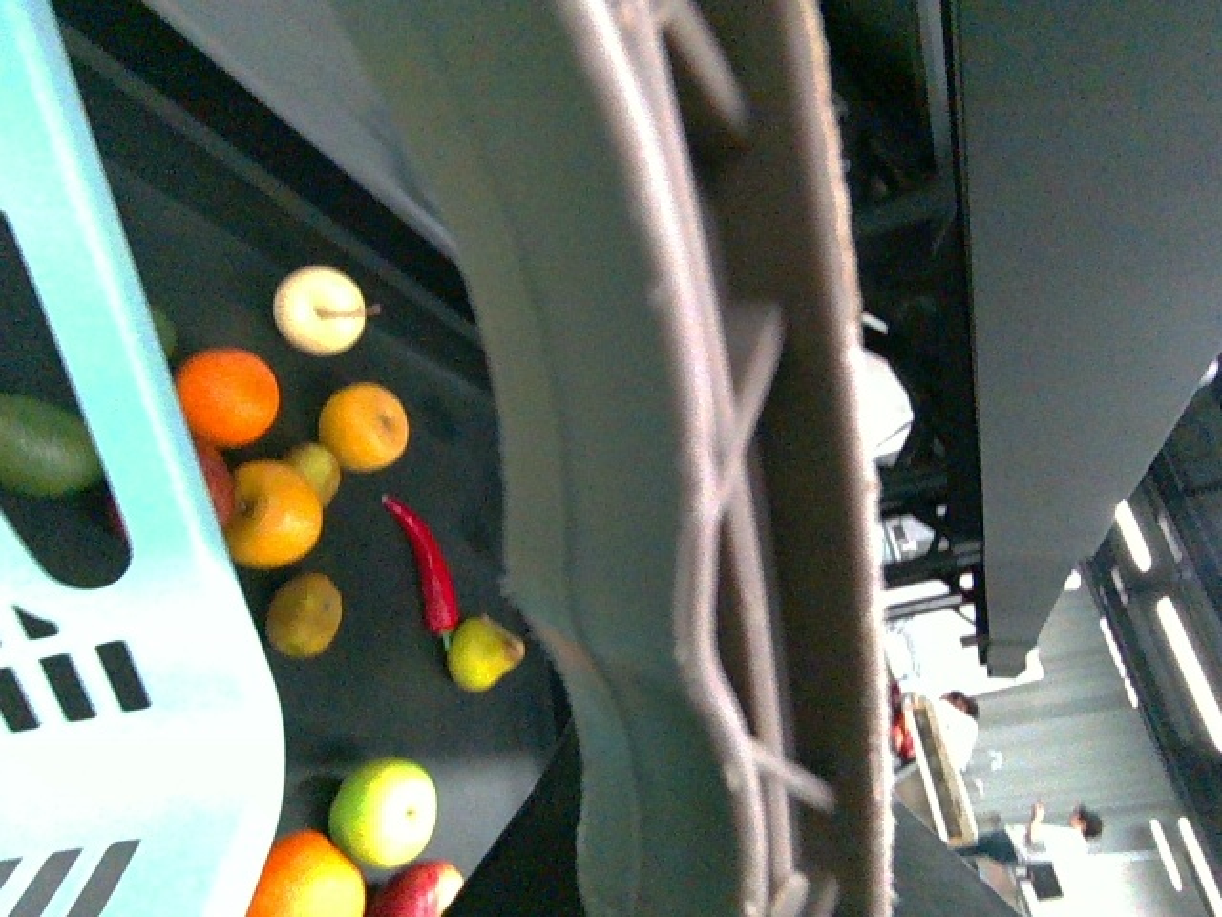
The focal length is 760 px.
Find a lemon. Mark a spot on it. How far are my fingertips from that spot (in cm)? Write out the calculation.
Where the fingertips would meet: at (676, 627), depth: about 10.2 cm
Lemon: at (310, 470), depth: about 58.6 cm
Forward = object depth - fingertip depth = 58.6 - 10.2 = 48.4 cm
Right of the fingertips: about -24.0 cm
Down from the fingertips: about -1.9 cm
Total distance = sqrt(forward^2 + right^2 + down^2) = sqrt(48.4^2 + (-24.0)^2 + (-1.9)^2) = 54.1 cm
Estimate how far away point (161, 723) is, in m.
0.21
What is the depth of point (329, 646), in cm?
58.8
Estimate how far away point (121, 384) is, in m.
0.18
